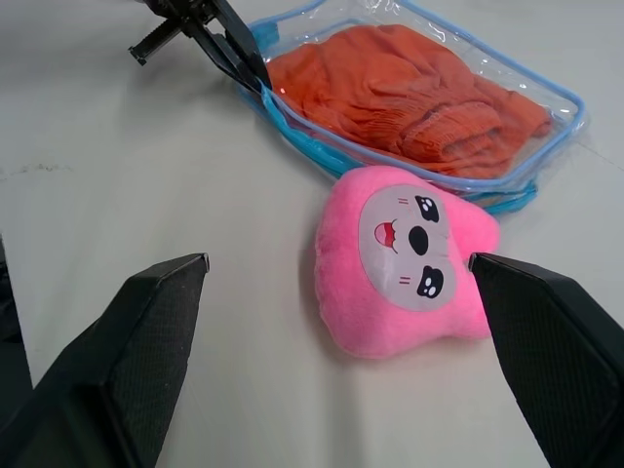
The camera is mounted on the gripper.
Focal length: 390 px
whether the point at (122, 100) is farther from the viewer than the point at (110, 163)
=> Yes
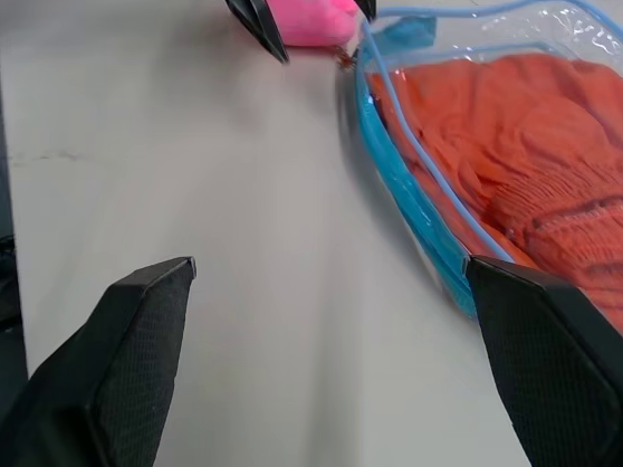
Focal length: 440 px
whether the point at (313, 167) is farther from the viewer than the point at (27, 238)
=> Yes
